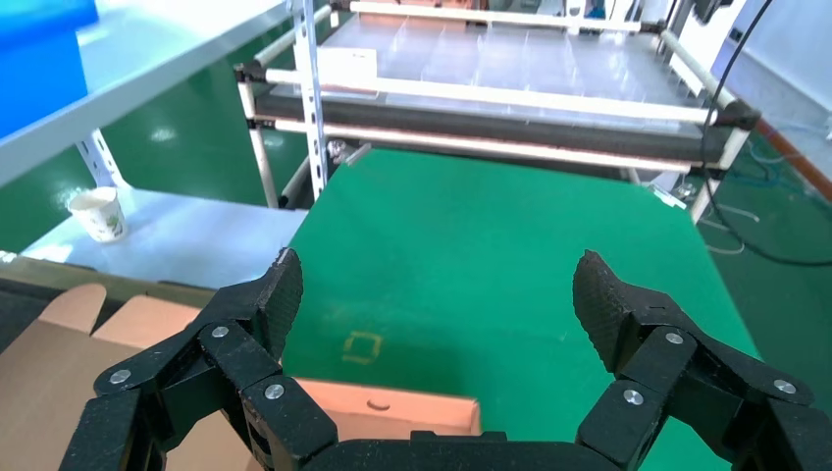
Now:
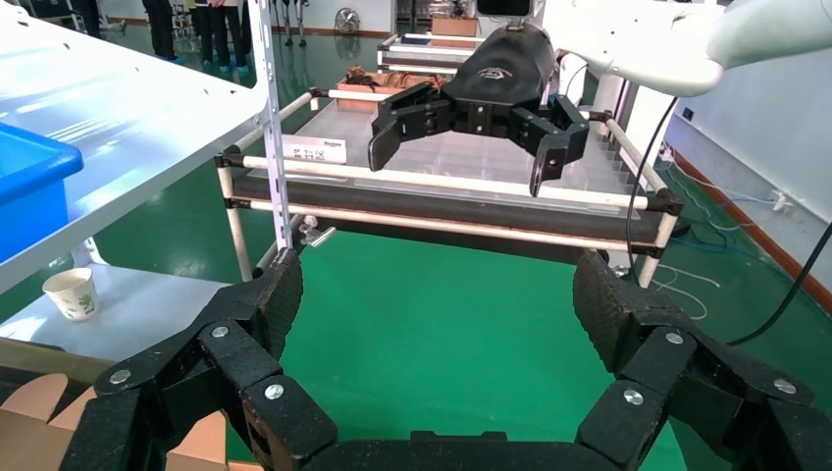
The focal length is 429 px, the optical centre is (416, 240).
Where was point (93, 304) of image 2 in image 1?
[121, 226]
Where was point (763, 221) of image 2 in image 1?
[812, 151]
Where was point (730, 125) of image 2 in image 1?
[785, 44]
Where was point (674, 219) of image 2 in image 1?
[745, 135]
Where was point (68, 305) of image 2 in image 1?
[96, 226]
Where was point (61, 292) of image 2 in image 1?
[87, 212]
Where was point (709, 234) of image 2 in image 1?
[749, 166]
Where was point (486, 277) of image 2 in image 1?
[540, 195]
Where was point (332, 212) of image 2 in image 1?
[362, 131]
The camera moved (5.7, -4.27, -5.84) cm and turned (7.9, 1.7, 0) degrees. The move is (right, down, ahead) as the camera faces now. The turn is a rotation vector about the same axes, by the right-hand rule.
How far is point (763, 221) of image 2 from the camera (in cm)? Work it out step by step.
In image 1: (812, 151)
Lens distortion: small
Without the rotation = (812, 151) rotated by (-7.9, -1.7, 0) degrees = (782, 213)
Disparity in x = 782 - 763 = 19 px
Pixels from centre = 782 - 416 = 366 px
Depth = (focal length · move right - pixels from centre · move ahead) / disparity = (429 · 5.7 - 366 · (-5.84)) / 19 = (2445.3 - (-2137.44)) / 19 = 4582.74 / 19 = 241.2 cm
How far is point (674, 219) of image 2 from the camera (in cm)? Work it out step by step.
In image 1: (745, 135)
Lens distortion: small
Without the rotation = (745, 135) rotated by (-7.9, -1.7, 0) degrees = (718, 198)
Disparity in x = 718 - 674 = 44 px
Pixels from centre = 718 - 416 = 302 px
Depth = (focal length · move right - pixels from centre · move ahead) / disparity = (429 · 5.7 - 302 · (-5.84)) / 44 = (2445.3 - (-1763.68)) / 44 = 4208.98 / 44 = 95.7 cm
